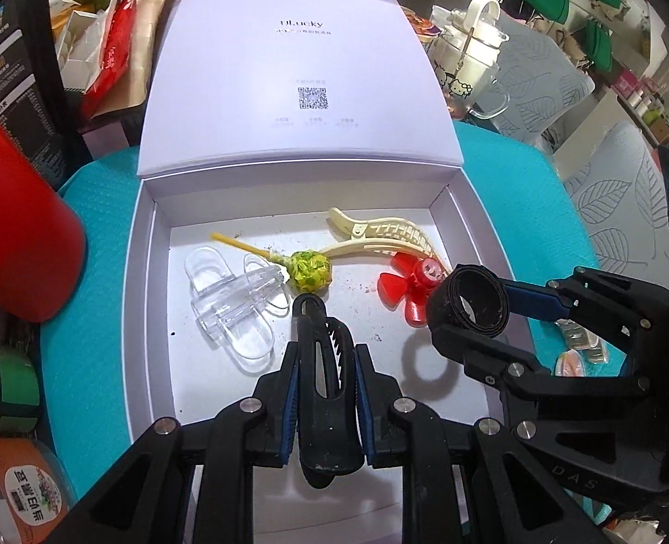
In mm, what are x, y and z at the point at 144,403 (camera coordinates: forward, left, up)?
(103, 91, -63)

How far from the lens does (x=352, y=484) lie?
13.8cm

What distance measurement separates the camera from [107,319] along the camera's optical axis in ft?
0.485

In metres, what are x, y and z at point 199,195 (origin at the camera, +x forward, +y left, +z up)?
(0.160, 0.085, 0.049)

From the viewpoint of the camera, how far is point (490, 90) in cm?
51.4

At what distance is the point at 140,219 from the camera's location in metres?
0.130

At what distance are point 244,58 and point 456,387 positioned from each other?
277 millimetres

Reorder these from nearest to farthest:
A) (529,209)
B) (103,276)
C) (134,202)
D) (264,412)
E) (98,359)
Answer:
1. (264,412)
2. (98,359)
3. (103,276)
4. (134,202)
5. (529,209)

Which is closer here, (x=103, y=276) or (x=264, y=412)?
(x=264, y=412)

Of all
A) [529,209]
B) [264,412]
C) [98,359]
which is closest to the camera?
[264,412]

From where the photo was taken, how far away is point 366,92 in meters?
0.168

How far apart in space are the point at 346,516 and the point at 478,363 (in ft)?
0.419

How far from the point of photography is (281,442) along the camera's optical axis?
0.067 metres

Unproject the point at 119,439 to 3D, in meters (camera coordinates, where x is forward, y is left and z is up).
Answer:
(0.119, 0.139, -0.109)

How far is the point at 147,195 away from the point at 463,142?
315mm

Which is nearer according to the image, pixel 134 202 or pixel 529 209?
pixel 134 202

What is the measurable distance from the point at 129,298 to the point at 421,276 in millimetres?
169

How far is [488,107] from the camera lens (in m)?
0.529

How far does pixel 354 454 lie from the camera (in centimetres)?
8.1

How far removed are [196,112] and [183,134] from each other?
0.017m

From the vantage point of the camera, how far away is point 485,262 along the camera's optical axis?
17.8 cm

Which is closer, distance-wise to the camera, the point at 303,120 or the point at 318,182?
the point at 303,120

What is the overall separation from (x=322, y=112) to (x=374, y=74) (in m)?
0.060
